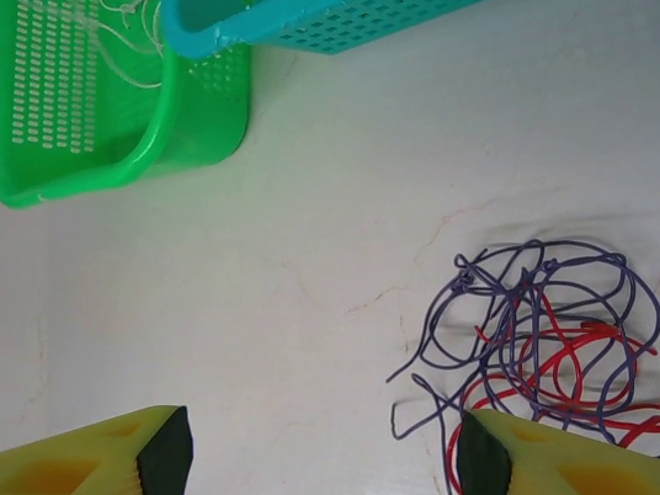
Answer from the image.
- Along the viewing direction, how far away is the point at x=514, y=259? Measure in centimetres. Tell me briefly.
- Approximately 24.6 cm.
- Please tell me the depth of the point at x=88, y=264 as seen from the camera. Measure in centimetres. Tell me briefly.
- 49.0 cm.
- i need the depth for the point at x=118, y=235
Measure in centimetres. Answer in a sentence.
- Its depth is about 45.9 cm.
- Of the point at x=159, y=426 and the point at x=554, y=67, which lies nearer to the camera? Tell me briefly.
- The point at x=159, y=426.
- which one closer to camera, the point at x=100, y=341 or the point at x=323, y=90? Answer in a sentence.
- The point at x=323, y=90 is nearer the lens.
